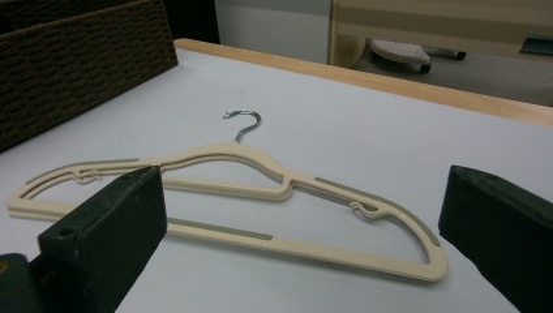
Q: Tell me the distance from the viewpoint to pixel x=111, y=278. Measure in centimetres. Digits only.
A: 6
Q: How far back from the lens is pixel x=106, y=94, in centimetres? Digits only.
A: 44
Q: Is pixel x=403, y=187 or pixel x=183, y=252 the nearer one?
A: pixel x=183, y=252
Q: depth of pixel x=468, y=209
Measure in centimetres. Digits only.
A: 8
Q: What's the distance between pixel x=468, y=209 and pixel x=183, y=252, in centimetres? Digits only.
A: 22
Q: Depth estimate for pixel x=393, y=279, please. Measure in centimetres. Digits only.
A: 21
